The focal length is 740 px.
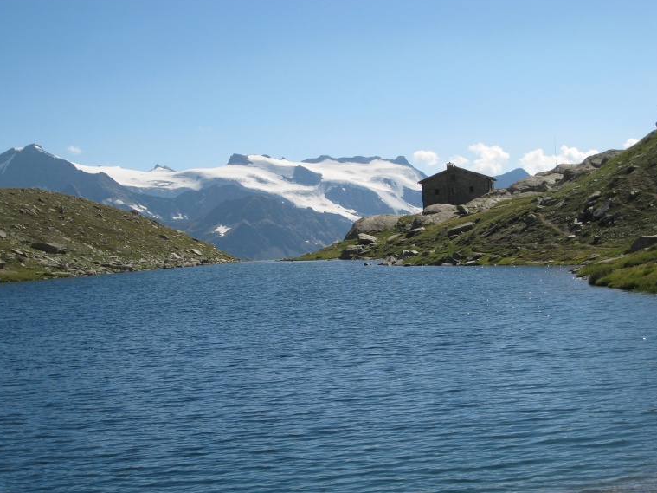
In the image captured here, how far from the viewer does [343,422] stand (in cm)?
3066

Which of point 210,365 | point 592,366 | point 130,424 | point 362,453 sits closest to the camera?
point 362,453

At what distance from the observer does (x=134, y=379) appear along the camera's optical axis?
4196 cm

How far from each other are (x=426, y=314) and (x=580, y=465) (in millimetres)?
42272

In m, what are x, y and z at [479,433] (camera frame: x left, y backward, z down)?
(-5.75, -28.22, 7.10)

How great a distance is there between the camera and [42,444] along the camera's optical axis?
2961cm

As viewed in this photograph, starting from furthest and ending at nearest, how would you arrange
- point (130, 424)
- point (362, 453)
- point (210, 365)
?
point (210, 365) > point (130, 424) > point (362, 453)

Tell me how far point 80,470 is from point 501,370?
22196mm

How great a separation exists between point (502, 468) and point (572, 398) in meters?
9.47

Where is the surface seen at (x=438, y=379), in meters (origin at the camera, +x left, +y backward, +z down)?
(-5.61, -37.94, 6.76)

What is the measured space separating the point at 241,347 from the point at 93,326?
22.8 metres

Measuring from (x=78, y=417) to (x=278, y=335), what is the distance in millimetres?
24844

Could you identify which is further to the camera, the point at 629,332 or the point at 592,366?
the point at 629,332

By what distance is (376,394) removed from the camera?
35229mm

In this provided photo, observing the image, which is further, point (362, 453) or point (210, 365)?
point (210, 365)

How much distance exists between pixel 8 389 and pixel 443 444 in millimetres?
25396

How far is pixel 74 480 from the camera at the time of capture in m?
25.4

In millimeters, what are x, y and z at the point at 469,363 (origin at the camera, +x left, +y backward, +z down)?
(-7914, -41735, 6560)

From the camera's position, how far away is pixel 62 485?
25.0 metres

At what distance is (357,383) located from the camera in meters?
38.0

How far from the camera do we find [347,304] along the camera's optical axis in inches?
3118

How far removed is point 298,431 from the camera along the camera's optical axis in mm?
29753
